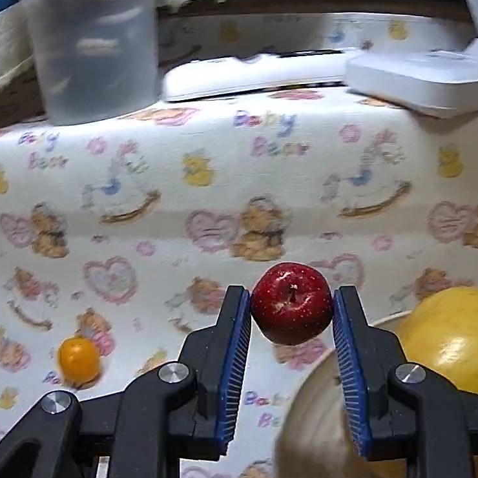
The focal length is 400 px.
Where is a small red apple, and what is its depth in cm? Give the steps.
Location: (292, 303)
Edges: (271, 267), (312, 338)
Span in pixels = √((312 - 271)² + (338 - 267)²) = 82 px
True span ≈ 2.6 cm
Depth = focal length · true span / span in pixels = 400 · 2.6 / 82 = 12.7 cm
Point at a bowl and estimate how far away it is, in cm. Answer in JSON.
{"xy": [301, 444], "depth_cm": 15.5}
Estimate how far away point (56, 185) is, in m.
0.20
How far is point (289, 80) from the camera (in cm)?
23.9
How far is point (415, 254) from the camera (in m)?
0.22
